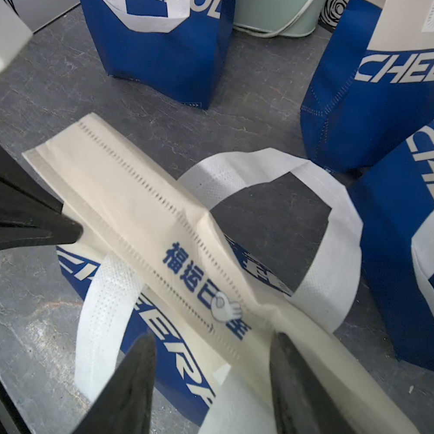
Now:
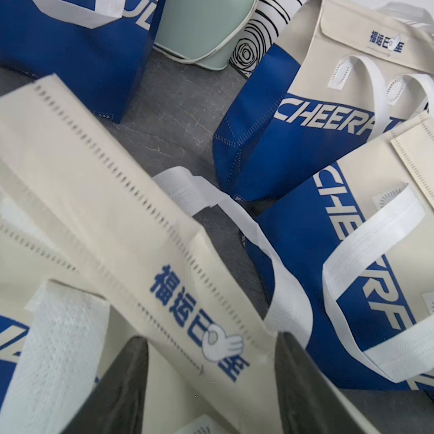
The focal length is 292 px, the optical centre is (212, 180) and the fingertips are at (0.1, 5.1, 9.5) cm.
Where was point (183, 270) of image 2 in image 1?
[191, 247]
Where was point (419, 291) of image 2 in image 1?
out of view
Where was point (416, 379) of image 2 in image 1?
out of view
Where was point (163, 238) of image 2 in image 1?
[172, 221]
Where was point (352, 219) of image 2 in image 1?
out of view
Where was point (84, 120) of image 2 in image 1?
[111, 140]
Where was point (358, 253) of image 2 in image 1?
out of view
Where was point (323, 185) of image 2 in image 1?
[418, 149]
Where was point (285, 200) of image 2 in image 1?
[376, 169]
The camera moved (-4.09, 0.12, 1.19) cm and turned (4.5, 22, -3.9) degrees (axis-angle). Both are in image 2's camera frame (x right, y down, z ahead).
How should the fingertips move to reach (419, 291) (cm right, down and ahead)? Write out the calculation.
In image 1: out of view, so can't triangulate
Depth by eye ≈ 24.7 cm
Right of the camera ≈ 17.6 cm
Down from the camera ≈ 8.8 cm
From the fingertips = (right, down, depth) - fingertips = (17.6, 8.8, 24.7) - (0.1, 5.1, 9.5) = (17.5, 3.7, 15.2) cm
Between the fingers? no
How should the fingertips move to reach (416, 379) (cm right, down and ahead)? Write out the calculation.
In image 1: out of view, so can't triangulate
Depth by eye ≈ 23.8 cm
Right of the camera ≈ 16.8 cm
Down from the camera ≈ 15.2 cm
From the fingertips = (right, down, depth) - fingertips = (16.8, 15.2, 23.8) - (0.1, 5.1, 9.5) = (16.7, 10.1, 14.3) cm
Between the fingers? no
